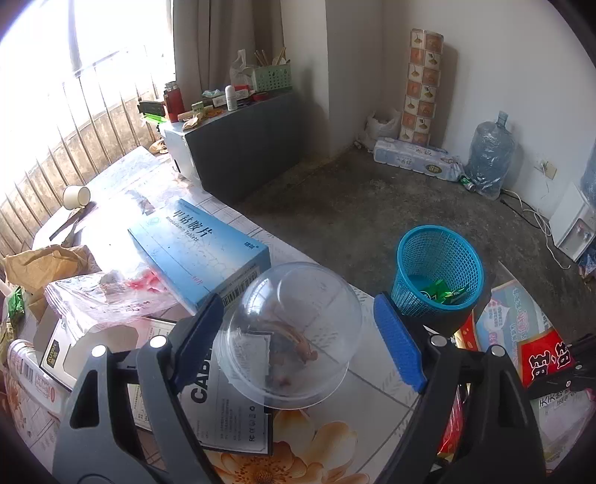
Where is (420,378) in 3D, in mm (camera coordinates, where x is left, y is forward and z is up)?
(-39, 56, -46)

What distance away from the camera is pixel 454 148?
1140 mm

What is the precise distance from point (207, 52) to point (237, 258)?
1.117 m

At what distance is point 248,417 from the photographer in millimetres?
92

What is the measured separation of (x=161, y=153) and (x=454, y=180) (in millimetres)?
2068

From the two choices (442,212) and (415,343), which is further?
(442,212)

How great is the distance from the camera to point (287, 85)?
901 millimetres

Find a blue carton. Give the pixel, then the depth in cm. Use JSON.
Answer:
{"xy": [201, 250], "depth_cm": 16.2}

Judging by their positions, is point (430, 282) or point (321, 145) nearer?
point (430, 282)

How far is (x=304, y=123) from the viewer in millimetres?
1153

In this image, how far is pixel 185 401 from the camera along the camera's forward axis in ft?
0.298

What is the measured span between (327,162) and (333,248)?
23.11 inches

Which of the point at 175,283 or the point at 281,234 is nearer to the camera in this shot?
the point at 175,283

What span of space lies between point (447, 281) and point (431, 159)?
0.743 m

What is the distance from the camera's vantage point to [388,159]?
1.130m

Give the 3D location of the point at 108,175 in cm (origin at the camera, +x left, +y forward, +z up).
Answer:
(57.4, 49.1, 18.9)

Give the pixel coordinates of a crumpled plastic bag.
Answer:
(104,298)

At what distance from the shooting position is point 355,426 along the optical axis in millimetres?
104

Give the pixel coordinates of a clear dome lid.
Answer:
[292,331]

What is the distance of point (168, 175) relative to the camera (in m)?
0.322
